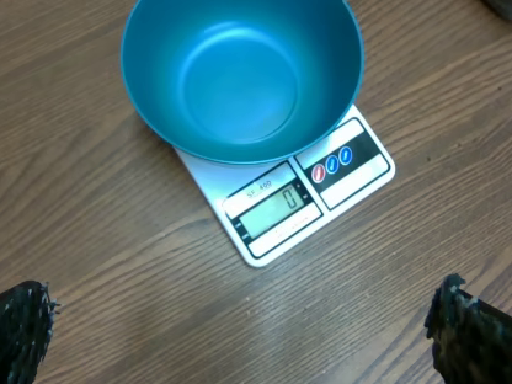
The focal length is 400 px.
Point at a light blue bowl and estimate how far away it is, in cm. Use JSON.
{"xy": [241, 44], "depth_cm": 34.7}
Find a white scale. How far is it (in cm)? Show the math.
Position in the image: (275, 200)
Endpoints: (214, 212), (363, 119)
Size in the image = √((363 - 214)² + (212 - 119)²) = 176 px
Real size ≈ 15.2 cm
Distance from the camera = focal length · real size / size in the image = 400 · 15.2 / 176 = 34.5 cm
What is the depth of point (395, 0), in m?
0.41
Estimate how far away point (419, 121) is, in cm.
37.3
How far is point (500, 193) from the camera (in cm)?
35.4
